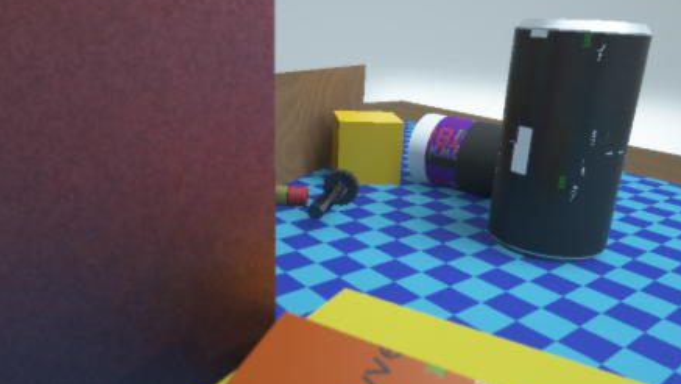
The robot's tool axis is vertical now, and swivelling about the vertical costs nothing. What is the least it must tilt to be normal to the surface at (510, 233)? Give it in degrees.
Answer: 90
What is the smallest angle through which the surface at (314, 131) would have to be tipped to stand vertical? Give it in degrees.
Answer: 0
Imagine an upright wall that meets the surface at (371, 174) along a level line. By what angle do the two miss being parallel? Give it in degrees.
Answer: 0
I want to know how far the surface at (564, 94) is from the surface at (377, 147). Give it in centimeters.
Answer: 16.4
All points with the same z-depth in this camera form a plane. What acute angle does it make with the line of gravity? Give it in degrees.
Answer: 18
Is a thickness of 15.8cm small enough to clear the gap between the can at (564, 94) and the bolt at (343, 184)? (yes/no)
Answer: No.
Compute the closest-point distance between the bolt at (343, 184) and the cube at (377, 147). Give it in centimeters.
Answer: 3.9
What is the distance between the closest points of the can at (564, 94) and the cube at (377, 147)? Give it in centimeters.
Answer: 9.5
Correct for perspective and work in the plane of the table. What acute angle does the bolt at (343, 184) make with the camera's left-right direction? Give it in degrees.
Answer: 73
